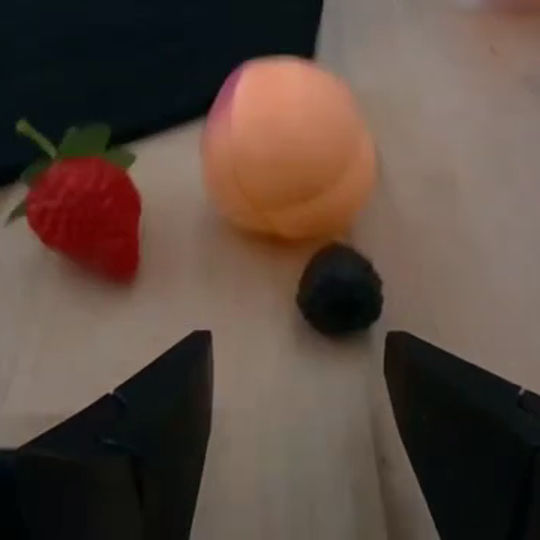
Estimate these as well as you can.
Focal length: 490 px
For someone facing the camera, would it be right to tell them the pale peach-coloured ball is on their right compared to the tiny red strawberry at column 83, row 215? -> No
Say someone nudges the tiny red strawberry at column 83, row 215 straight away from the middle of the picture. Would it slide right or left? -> Left
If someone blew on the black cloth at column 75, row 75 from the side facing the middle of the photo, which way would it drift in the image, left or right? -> Left
